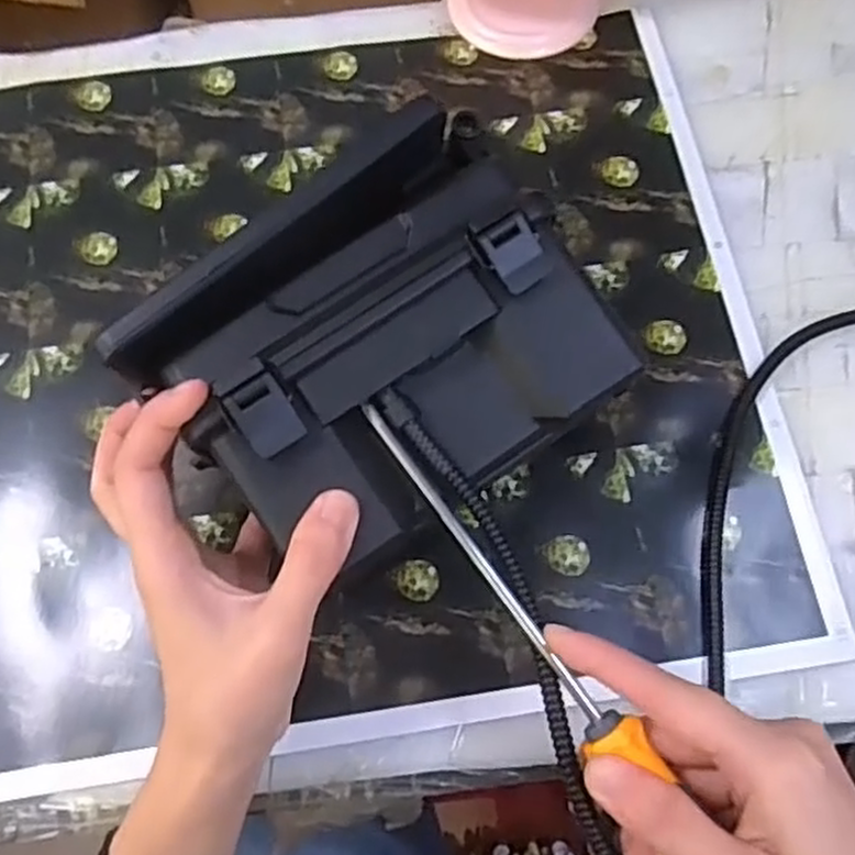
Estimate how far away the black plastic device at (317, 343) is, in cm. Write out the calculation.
Edge pixels: (199, 457), (537, 202)
True span: about 17.1 cm
Apparent span = sqrt((537 - 199)^2 + (457 - 202)^2) = 423 px
Focal length: about 820 px
Distance from the camera = focal length * true span / apparent span = 820 * 17.1 / 423 = 33.1 cm
